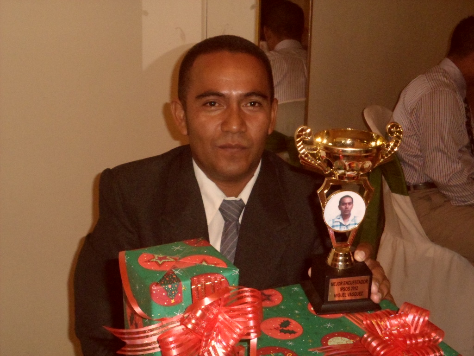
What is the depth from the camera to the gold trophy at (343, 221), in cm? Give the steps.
Opposite edges: (348, 128), (355, 312)
True size parallel to the image plane ≈ 22.7 cm
Size in pixels = sqrt((355 - 348)^2 + (312 - 128)^2) = 184 px
Focal length ≈ 680 px
Depth = focal length * true size / size in pixels = 680 * 22.7 / 184 = 83.9 cm
